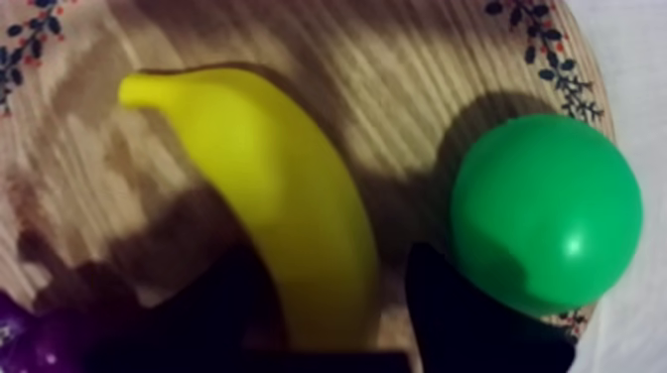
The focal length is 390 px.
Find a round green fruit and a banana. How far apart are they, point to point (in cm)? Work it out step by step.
Round green fruit: at (546, 213), depth: about 8.8 cm
Banana: at (269, 189), depth: about 9.6 cm
Gap across the image: about 7.0 cm
Depth gap = 9.6 - 8.8 = 0.8 cm
Total distance = sqrt(gap across the image^2 + depth gap^2) = sqrt(7.0^2 + 0.8^2) = 7.0 cm
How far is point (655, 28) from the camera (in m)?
0.138
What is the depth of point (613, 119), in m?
0.145
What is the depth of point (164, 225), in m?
0.127
